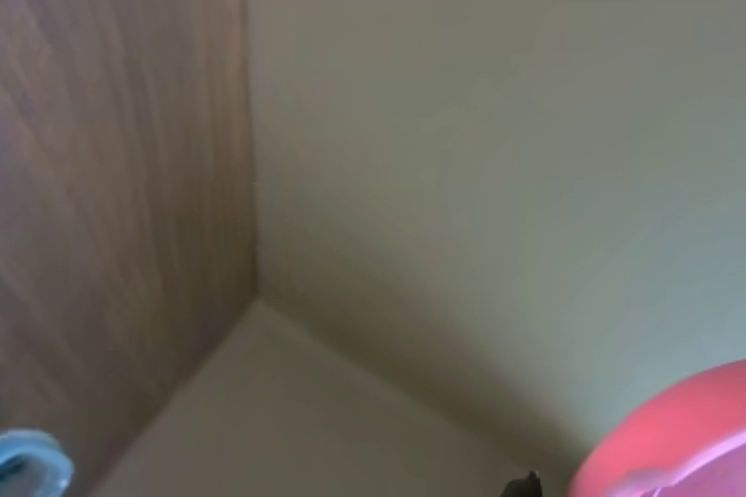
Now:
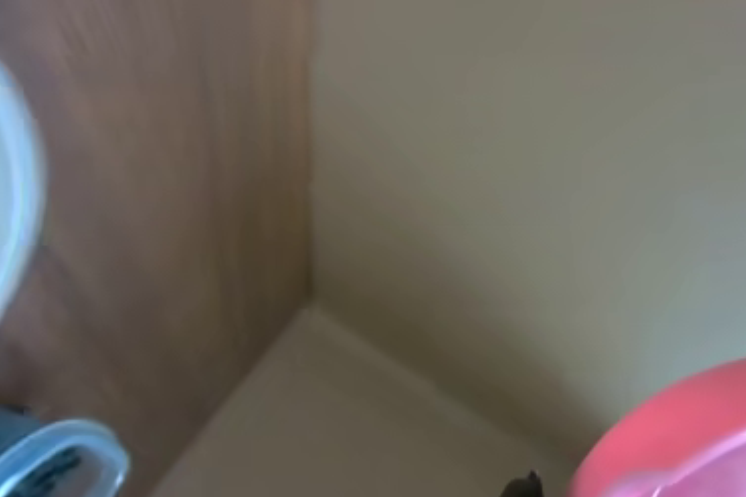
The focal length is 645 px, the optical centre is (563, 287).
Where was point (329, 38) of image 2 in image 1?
[265, 48]
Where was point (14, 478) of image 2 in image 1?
out of view
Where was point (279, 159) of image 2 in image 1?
[220, 163]
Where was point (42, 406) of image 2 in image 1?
out of view
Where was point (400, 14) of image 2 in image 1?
[334, 29]
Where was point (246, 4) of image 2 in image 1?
[179, 21]
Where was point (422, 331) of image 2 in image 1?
[370, 325]
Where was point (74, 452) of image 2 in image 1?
[18, 459]
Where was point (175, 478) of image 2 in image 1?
[122, 475]
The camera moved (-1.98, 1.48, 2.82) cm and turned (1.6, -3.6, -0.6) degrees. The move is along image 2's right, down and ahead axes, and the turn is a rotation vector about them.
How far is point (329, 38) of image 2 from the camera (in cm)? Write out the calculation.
In image 1: (265, 48)
Lens distortion: small
Corrected for the turn = (265, 48) rotated by (-1.6, 3.6, 0.6) degrees = (318, 71)
Disparity in y = 71 − 38 = 33 px
Pixels from centre = 71 − 287 = -216 px
Depth = (focal length × move down − pixels from centre × move ahead) ÷ disparity = (645 × 1.48 − (-216) × 2.82) ÷ 33 = (954.6 − (-609.12)) ÷ 33 = 1563.72 ÷ 33 = 47.4 cm
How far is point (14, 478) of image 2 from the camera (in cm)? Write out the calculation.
In image 1: out of view, so can't triangulate
Depth by eye ≈ 31.1 cm
